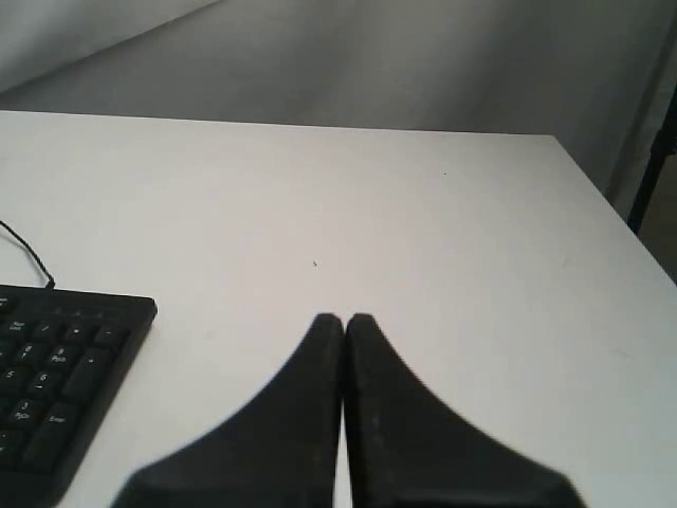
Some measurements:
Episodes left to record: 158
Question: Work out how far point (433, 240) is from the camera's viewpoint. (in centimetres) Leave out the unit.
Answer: 46.7

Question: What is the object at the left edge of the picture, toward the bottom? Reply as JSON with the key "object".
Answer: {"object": "keyboard"}

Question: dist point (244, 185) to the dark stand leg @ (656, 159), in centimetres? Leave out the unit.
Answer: 69.9

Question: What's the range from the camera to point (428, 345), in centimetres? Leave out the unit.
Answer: 36.0

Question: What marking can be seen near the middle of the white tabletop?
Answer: There is a tiny dark speck on the otherwise plain white surface.

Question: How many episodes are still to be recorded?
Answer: 158 episodes

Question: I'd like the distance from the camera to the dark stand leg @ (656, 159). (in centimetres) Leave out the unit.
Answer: 85.7

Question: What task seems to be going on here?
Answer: No clear task is under way; the gripper is just over a mostly empty table and isn't visibly holding anything.

